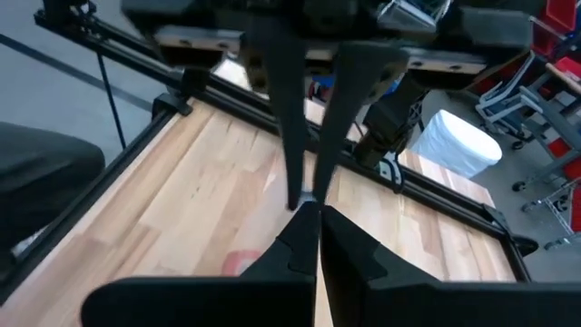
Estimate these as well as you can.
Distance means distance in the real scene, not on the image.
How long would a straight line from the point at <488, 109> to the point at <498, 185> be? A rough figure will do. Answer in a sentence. Measured in 3D, the distance from the point at <488, 109> to the point at <498, 185> is 3 feet.
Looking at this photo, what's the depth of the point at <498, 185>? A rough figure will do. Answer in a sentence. Relative to the camera, the point at <498, 185> sits at a depth of 9 feet.
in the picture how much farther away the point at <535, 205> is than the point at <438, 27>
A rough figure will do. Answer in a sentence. The depth gap between the point at <438, 27> and the farther point at <535, 205> is 9 feet.
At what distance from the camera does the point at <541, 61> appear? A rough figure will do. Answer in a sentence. The range from the camera to the point at <541, 61> is 11 feet.
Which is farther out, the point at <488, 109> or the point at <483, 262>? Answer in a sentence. In this photo, of the point at <488, 109> and the point at <483, 262>, the more distant one is the point at <488, 109>.
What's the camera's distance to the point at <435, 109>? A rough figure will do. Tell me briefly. The point at <435, 109> is at a depth of 11 feet.
